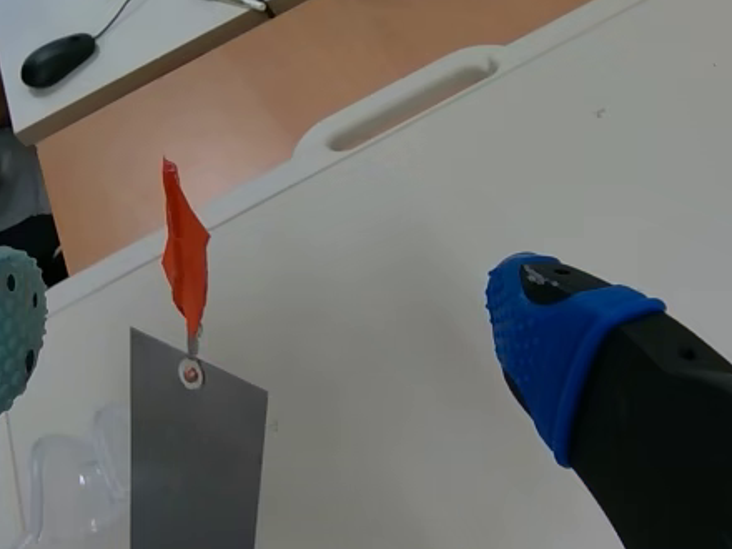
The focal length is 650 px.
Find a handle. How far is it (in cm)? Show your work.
Position in the image: (401, 102)
Edges: (293, 157), (504, 47)
Size in the image = sqrt((504 - 293)^2 + (157 - 47)^2) = 238 px
Physical size: about 13.2 cm
Distance from the camera = focal length * physical size / size in the image = 650 * 13.2 / 238 = 36.1 cm
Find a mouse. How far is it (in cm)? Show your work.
Position in the image: (57, 57)
Edges: (22, 80), (93, 37)
Size in the image = sqrt((93 - 22)^2 + (80 - 37)^2) = 83 px
Physical size: about 10.6 cm
Distance from the camera = focal length * physical size / size in the image = 650 * 10.6 / 83 = 83.0 cm
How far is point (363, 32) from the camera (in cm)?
74.6
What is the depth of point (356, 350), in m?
0.284
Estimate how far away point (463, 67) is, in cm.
37.4
